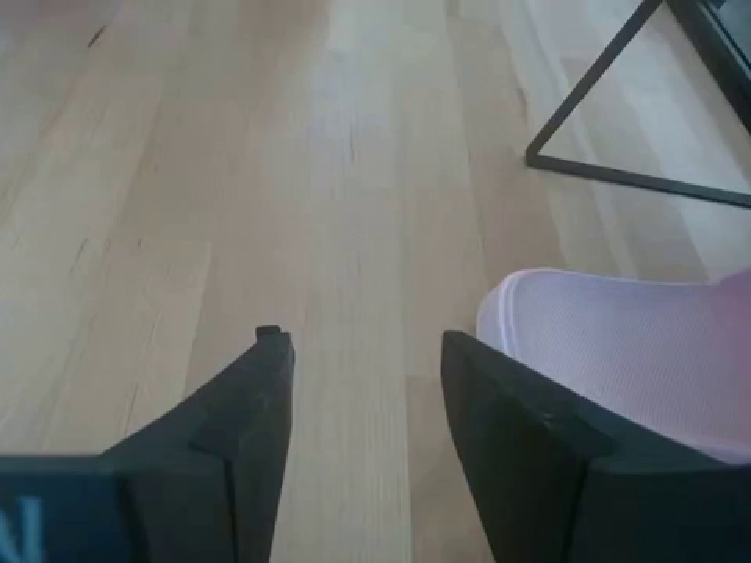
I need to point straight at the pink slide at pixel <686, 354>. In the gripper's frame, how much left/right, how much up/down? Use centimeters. 16.9 to the right, then 6.3 down
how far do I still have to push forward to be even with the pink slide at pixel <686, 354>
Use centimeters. 11.9
